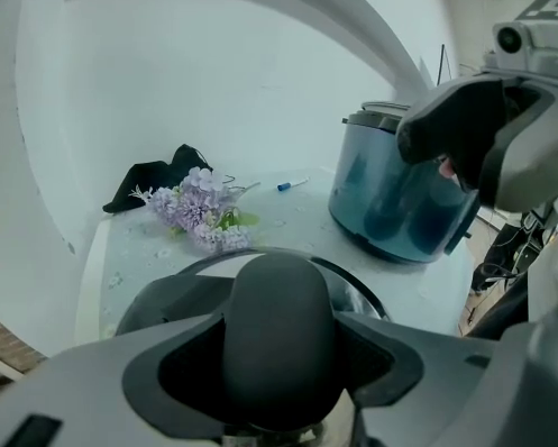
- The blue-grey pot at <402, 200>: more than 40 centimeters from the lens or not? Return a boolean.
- False
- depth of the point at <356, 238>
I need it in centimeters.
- About 25.1 centimeters from the camera.
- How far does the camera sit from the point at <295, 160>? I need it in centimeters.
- The depth is 70.6 centimeters.
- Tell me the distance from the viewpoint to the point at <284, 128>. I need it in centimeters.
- Around 60.2 centimeters.
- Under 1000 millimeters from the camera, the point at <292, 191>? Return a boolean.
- True
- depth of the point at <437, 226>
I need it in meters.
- Roughly 0.177 meters.
